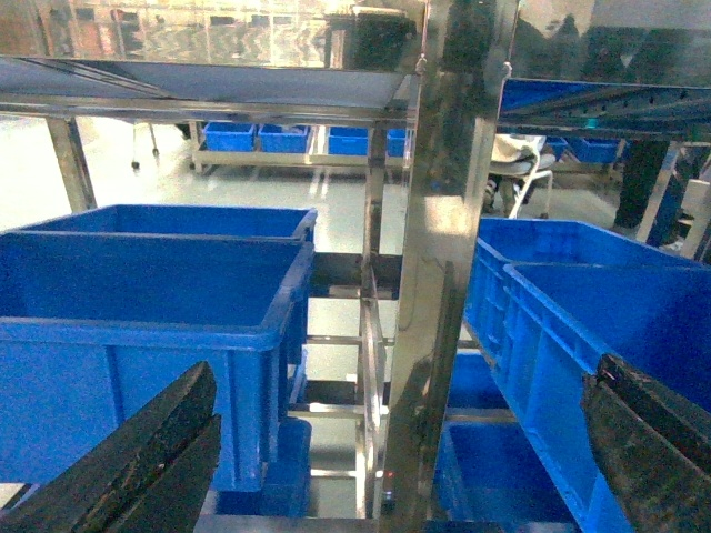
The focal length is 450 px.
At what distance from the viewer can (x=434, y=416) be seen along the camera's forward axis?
11.62 inches

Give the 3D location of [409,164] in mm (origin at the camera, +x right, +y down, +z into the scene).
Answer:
(22, -58, 231)

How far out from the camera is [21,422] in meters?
0.396

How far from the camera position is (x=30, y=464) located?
413 mm

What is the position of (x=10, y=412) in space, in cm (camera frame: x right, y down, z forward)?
(-31.3, 12.0, 39.3)

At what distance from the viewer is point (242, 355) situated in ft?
1.231

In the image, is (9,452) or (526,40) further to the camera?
(9,452)

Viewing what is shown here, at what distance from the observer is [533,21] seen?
0.186m

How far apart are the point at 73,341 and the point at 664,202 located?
112.1 centimetres

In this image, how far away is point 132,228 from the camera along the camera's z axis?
1015mm

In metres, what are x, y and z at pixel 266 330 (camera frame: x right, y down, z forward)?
(-0.082, 0.044, 0.367)

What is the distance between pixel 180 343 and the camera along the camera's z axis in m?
0.360

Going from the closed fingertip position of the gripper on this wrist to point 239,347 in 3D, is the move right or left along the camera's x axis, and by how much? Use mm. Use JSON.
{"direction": "left", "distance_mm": 111}

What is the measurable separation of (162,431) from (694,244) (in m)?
1.223

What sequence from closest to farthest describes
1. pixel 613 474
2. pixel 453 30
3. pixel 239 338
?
1. pixel 613 474
2. pixel 453 30
3. pixel 239 338

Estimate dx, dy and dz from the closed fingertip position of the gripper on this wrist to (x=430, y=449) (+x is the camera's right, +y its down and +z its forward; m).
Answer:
(0.035, 0.097, 0.209)

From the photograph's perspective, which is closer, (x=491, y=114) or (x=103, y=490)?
(x=103, y=490)

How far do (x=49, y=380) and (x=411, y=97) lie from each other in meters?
0.376

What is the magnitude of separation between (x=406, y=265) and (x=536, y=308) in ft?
1.063

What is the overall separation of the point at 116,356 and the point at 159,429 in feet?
1.126

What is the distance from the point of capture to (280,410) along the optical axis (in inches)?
19.64

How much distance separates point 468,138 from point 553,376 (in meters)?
0.342

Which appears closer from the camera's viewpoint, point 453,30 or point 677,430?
point 677,430

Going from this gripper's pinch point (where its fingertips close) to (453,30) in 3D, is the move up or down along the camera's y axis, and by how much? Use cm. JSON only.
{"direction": "up", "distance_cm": 12.3}

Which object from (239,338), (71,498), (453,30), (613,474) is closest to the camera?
(71,498)

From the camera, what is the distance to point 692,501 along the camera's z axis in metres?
0.069

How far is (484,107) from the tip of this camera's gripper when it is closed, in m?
0.146
